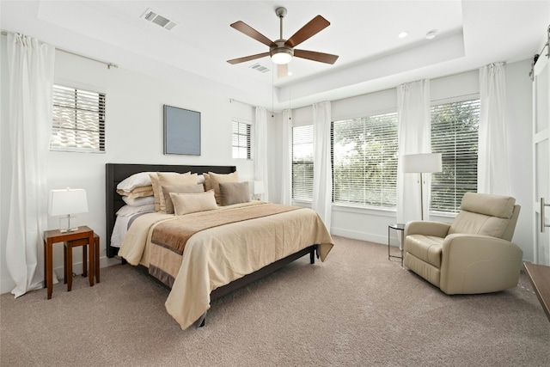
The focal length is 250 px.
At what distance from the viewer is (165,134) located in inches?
158

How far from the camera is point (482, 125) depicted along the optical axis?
355cm

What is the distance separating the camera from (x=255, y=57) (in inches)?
110

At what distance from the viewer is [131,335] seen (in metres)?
1.96

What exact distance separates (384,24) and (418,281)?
3.10 meters

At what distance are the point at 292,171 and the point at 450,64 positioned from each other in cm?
350

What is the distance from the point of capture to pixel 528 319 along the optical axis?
2.14 m

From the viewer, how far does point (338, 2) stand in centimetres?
270

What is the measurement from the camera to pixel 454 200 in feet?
12.8

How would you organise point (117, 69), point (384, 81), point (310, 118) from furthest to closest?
1. point (310, 118)
2. point (384, 81)
3. point (117, 69)

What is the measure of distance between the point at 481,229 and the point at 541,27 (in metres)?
2.15

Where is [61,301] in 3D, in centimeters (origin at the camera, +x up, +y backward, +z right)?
(-115, -247, -209)

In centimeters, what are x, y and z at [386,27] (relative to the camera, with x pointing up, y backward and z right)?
(195, -316, 139)

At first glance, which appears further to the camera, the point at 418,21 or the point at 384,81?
the point at 384,81

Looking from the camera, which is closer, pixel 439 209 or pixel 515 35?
pixel 515 35

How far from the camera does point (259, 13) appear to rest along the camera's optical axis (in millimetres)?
2869

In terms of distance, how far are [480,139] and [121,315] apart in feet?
15.8

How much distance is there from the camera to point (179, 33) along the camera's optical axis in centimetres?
331

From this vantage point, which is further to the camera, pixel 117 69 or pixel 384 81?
pixel 384 81

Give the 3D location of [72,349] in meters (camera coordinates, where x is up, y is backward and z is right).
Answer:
(-1.19, -1.81, -1.45)

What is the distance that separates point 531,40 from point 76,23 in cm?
506

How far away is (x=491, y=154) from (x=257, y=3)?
358cm

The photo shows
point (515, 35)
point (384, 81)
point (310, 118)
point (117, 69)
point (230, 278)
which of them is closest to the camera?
point (230, 278)
